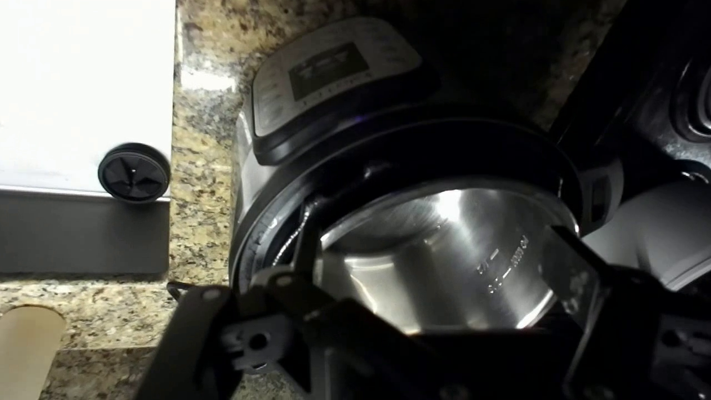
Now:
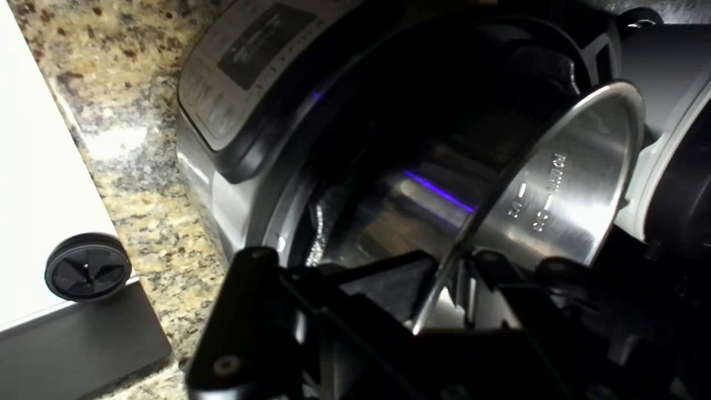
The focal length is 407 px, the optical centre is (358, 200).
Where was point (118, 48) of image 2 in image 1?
[237, 20]
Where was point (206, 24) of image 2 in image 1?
[310, 28]
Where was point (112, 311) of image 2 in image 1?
[136, 217]
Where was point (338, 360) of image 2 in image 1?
on the gripper
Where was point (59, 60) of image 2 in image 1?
[191, 12]
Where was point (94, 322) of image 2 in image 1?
[118, 218]
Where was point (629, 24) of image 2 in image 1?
[682, 172]
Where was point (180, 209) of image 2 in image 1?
[226, 159]
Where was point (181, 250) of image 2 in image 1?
[212, 192]
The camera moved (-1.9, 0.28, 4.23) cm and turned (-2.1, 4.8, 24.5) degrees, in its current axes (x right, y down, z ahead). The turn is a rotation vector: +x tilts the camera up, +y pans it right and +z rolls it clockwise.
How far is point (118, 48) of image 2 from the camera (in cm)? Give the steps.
Same point in image 1: (237, 20)
Lens distortion: small
With the camera's turn undone = (237, 20) rotated by (2.1, -4.8, -24.5) degrees = (126, 73)
Disparity in y = 73 - 48 = 25 px
Pixels from centre = 73 - 200 = -127 px
Depth = (focal length × move down - pixels from centre × move ahead) / disparity = (407 × 0.28 - (-127) × 4.23) / 25 = (113.96 - (-537.21)) / 25 = 651.17 / 25 = 26.0 cm
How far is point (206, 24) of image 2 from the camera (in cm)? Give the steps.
Same point in image 1: (310, 28)
Lens distortion: small
With the camera's turn undone = (310, 28) rotated by (2.1, -4.8, -24.5) degrees = (202, 51)
Disparity in y = 51 - 24 = 27 px
Pixels from centre = 51 - 200 = -149 px
Depth = (focal length × move down - pixels from centre × move ahead) / disparity = (407 × 0.28 - (-149) × 4.23) / 27 = (113.96 - (-630.27)) / 27 = 744.23 / 27 = 27.6 cm
